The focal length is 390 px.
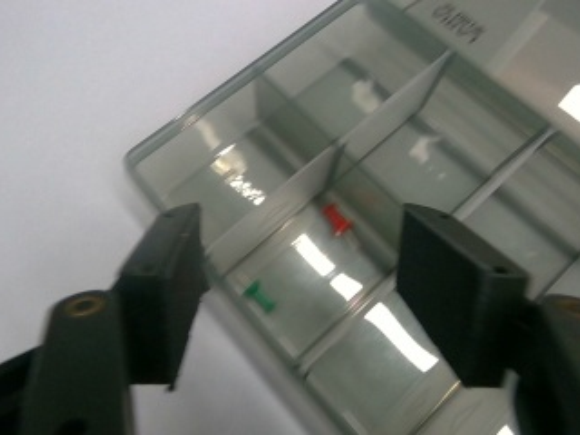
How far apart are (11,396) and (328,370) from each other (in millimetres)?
120

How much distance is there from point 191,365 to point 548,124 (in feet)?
0.538

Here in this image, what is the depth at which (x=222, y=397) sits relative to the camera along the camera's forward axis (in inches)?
6.01

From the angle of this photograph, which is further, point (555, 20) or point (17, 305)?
point (555, 20)

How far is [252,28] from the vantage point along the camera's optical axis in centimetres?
21.2

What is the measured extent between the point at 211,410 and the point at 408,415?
0.250 feet

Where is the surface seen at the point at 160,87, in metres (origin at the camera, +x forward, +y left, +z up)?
(0.198, 0.067, 0.067)

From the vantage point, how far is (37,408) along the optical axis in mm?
46

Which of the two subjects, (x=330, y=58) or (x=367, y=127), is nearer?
(x=367, y=127)

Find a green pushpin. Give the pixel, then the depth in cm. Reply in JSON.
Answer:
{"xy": [260, 296], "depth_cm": 16.3}

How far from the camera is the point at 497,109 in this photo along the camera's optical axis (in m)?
0.164

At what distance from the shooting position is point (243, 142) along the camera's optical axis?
188 mm

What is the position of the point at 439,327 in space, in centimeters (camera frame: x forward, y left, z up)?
(8.4, -3.1, -2.3)

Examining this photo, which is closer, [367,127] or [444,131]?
[367,127]

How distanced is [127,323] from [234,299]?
9.1 centimetres

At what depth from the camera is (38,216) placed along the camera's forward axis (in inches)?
6.83

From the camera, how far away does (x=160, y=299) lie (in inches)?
2.64

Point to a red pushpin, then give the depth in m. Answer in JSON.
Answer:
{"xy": [338, 218], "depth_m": 0.173}

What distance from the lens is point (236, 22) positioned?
21.3cm
